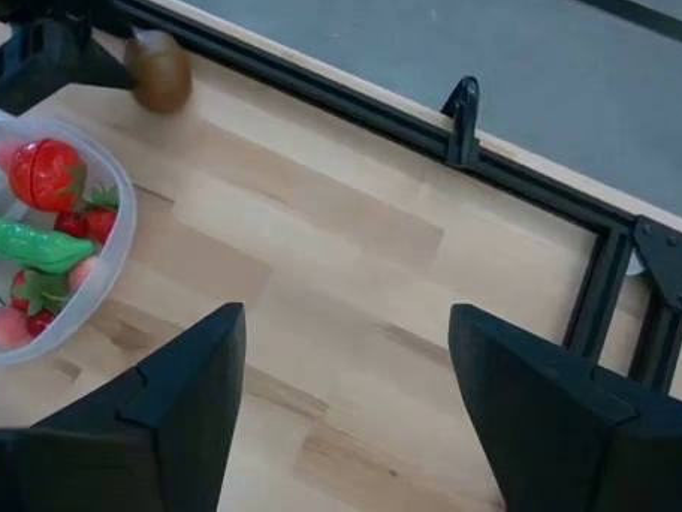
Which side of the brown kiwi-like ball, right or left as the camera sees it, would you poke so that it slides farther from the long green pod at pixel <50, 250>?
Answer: left
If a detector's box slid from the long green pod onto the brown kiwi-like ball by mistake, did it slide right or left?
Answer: right
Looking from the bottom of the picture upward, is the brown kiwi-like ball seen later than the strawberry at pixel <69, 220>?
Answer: yes
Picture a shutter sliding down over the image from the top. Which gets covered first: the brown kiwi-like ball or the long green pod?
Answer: the brown kiwi-like ball
